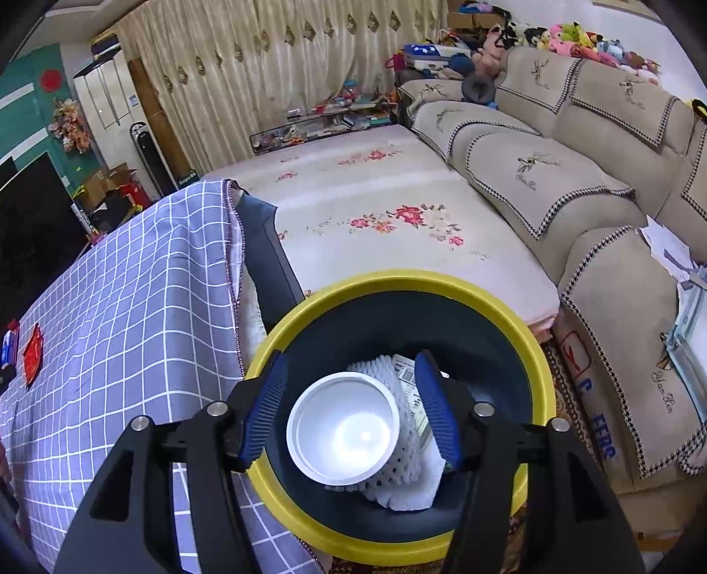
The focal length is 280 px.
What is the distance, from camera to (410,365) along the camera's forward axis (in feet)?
0.940

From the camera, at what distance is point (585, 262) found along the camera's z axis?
0.526m

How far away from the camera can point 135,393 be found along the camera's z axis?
0.145 meters

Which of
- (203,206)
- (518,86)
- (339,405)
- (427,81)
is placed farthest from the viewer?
(427,81)

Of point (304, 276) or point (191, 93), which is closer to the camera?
point (304, 276)

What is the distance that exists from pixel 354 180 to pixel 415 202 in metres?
0.392

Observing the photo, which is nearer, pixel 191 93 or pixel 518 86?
pixel 518 86

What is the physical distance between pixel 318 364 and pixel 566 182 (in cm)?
89.3

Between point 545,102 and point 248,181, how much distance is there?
191.7cm

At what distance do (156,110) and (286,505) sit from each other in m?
2.931

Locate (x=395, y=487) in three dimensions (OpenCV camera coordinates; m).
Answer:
(0.043, 0.200, 0.220)

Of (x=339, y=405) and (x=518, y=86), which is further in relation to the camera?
(x=518, y=86)

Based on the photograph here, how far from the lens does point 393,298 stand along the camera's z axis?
247mm

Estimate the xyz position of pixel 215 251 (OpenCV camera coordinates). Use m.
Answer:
(-0.153, -0.040, 0.277)

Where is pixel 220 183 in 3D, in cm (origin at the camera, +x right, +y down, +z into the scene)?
(-18.0, -14.1, 32.5)

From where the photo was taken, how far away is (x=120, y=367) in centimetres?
16.1

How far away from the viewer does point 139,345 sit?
0.567 feet

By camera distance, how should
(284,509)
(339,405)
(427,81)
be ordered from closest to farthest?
(284,509)
(339,405)
(427,81)

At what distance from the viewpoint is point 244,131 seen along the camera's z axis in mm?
2157

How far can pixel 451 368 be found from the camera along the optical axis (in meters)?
0.274

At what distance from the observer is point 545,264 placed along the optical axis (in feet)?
2.416

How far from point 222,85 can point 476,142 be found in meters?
2.230

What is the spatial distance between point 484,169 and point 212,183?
101.6 cm
